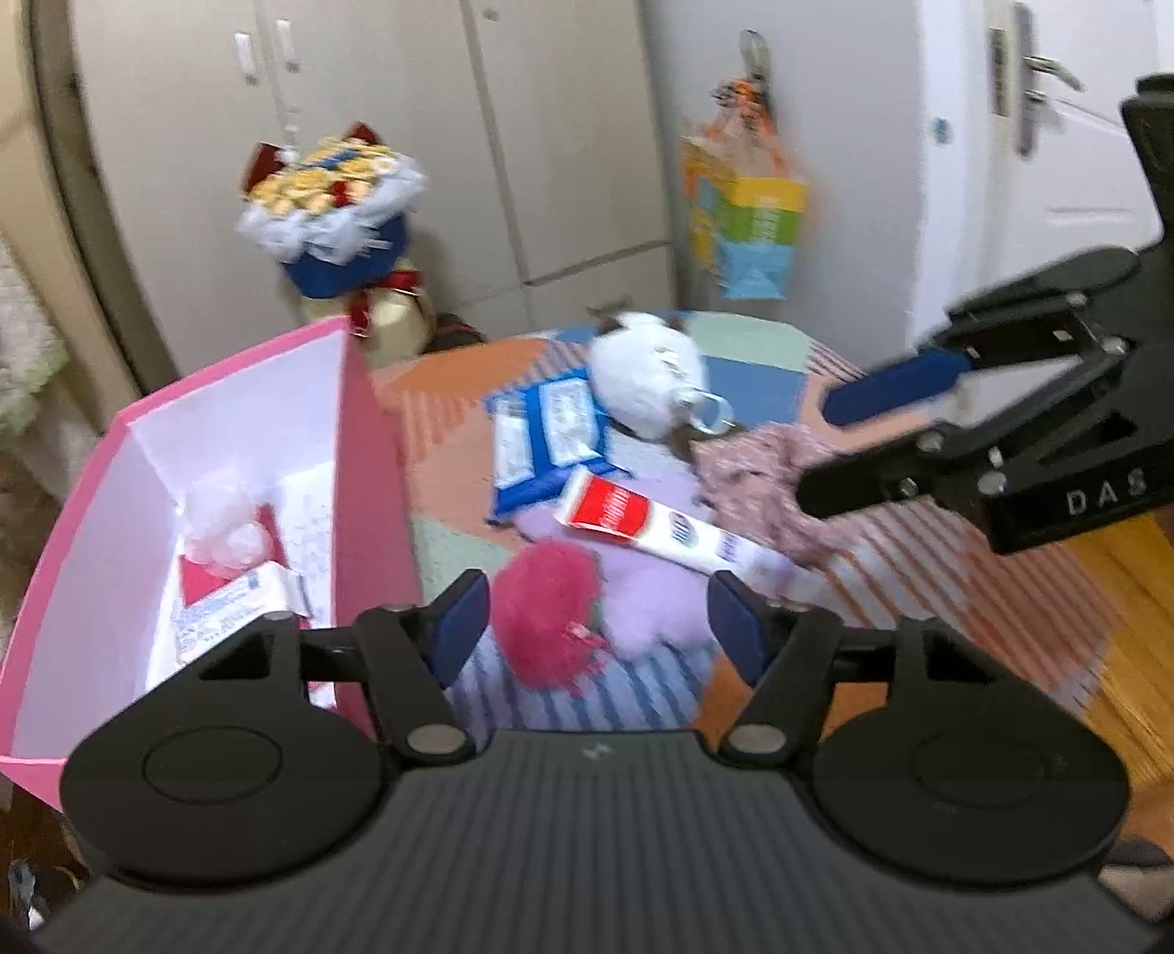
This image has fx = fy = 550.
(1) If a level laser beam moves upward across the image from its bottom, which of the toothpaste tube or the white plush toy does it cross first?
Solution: the toothpaste tube
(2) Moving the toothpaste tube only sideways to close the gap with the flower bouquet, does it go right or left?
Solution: left
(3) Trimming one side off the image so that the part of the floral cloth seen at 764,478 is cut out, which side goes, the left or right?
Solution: right
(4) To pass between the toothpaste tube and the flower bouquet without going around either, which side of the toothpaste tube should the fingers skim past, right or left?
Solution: left
